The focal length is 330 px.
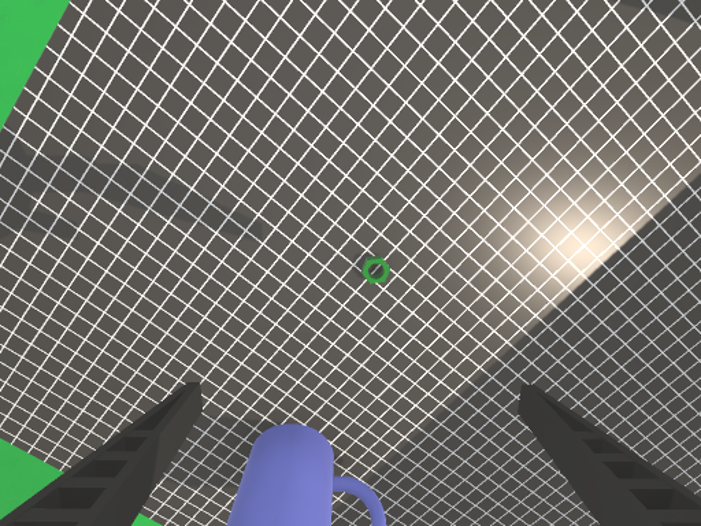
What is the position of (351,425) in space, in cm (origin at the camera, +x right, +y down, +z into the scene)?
(0.1, 12.5, 25.6)

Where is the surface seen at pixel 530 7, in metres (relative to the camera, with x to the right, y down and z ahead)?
(0.099, -0.140, 0.182)

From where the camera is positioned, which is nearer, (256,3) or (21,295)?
(256,3)

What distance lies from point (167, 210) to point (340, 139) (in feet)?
0.383

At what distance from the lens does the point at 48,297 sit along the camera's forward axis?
0.224 m

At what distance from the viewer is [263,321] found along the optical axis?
23.1 centimetres

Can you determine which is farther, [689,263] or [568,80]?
[689,263]

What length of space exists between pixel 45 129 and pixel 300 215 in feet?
0.510

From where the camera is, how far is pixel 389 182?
0.678 ft

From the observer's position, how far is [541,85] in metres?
0.193

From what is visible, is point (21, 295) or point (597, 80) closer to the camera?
point (597, 80)

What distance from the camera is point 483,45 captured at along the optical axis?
18.7 centimetres

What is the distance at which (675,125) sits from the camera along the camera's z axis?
0.200 meters

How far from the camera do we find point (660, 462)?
27.2 cm

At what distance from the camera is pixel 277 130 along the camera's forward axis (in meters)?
0.197

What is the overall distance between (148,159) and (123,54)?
0.184ft

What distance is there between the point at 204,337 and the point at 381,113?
0.621ft
